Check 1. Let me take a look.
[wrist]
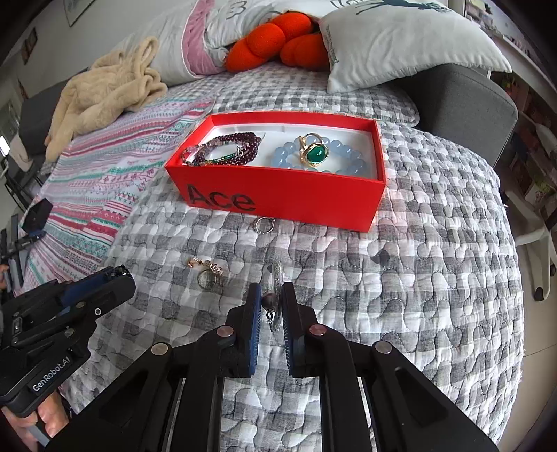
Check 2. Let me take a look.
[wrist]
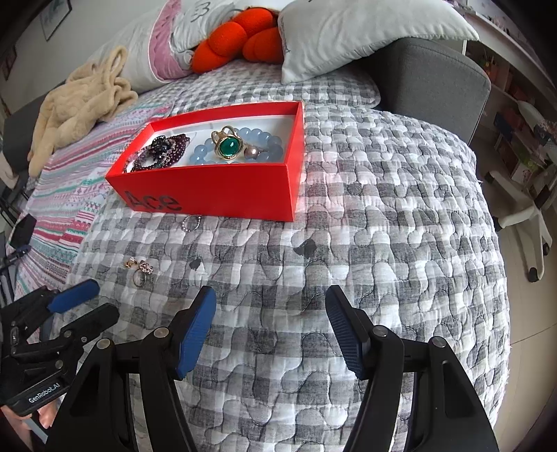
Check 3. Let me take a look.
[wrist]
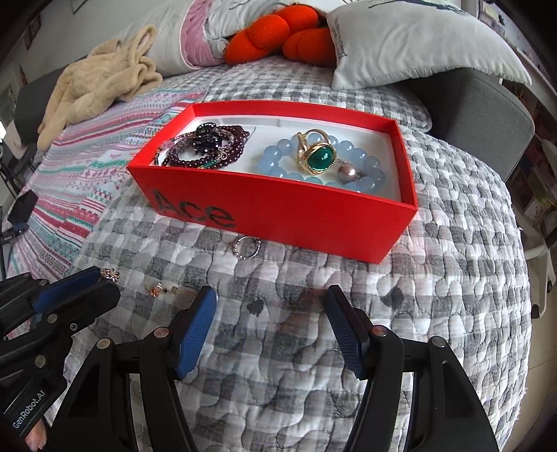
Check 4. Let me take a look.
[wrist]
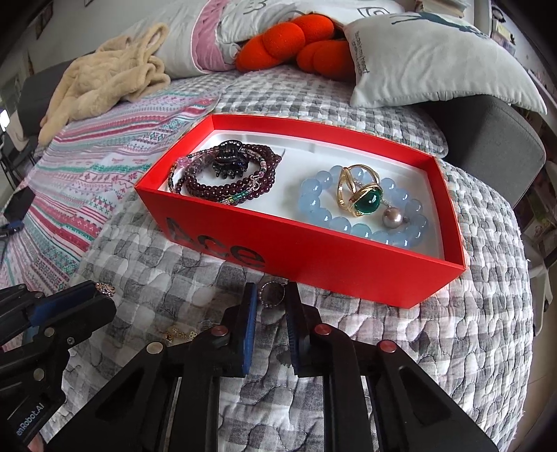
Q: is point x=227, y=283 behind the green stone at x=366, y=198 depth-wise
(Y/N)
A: Y
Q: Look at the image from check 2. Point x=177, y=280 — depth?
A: Close to 6.0 in.
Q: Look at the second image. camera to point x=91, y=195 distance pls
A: Looks like 12.6 in.
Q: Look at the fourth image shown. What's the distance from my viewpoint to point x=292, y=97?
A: Approximately 13.0 in.
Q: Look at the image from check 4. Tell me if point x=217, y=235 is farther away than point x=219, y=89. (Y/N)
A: N
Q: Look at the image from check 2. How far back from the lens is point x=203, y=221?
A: Roughly 7.1 in from the viewpoint.
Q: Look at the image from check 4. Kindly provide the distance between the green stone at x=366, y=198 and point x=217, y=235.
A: Looks like 3.1 in.
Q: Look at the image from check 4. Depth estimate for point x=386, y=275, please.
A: Roughly 3.5 in from the viewpoint.
